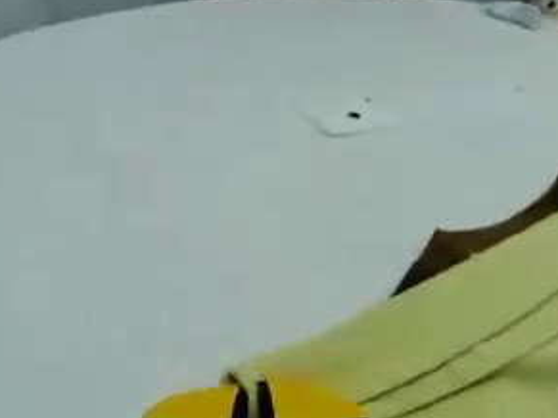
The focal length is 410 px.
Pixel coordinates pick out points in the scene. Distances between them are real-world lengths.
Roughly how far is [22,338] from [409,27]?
2.036 feet

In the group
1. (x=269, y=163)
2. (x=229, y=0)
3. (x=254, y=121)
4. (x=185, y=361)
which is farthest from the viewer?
(x=229, y=0)

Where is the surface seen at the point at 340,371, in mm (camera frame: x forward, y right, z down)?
(124, 20, 52)

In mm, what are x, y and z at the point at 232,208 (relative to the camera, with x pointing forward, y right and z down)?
(201, -23, 0)

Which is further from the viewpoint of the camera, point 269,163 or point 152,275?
point 269,163

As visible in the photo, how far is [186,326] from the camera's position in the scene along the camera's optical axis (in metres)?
0.145

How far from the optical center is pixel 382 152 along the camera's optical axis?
248 millimetres

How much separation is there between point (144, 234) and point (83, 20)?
2.117ft

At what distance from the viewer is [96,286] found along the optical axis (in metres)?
0.157

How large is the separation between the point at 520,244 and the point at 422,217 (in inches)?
2.11

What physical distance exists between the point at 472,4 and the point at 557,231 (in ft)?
3.374

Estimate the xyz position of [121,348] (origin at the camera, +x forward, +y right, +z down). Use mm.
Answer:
(135, -57, 51)

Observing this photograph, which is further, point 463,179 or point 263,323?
point 463,179

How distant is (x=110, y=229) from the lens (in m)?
0.186

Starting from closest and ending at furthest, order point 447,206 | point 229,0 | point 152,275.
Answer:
point 152,275 → point 447,206 → point 229,0

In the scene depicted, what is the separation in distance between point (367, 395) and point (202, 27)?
0.522 metres

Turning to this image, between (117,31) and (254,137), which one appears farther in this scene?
(117,31)

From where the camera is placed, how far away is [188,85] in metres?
0.333

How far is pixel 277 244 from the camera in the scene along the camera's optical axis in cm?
18.2

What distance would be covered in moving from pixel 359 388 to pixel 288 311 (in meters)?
0.045

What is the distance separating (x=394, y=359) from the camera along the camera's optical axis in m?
0.124

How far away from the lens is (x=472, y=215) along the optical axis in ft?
0.658

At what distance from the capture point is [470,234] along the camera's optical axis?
179 millimetres
